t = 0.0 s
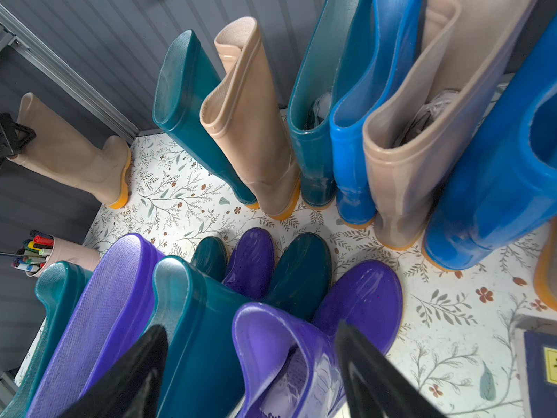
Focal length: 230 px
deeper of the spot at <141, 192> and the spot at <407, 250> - the spot at <141, 192>
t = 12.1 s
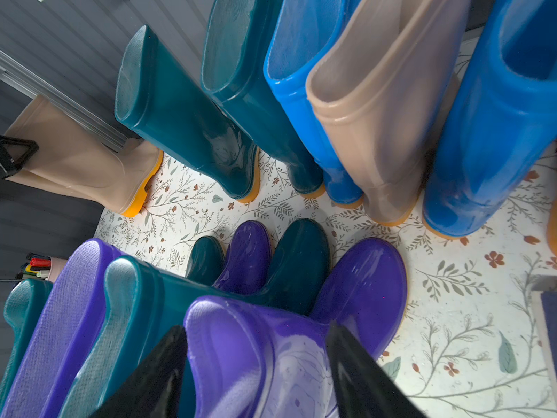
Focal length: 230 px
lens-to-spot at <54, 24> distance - 450 mm
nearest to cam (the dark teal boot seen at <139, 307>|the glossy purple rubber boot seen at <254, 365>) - the glossy purple rubber boot
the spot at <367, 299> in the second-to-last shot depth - 321 mm
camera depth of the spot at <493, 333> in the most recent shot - 270 mm
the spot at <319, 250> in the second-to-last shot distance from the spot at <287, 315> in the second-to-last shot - 241 mm
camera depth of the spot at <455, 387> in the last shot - 267 mm
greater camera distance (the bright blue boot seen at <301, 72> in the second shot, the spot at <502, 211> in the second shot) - the spot at <502, 211> in the second shot
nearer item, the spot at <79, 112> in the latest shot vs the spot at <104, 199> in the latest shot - the spot at <104, 199> in the latest shot
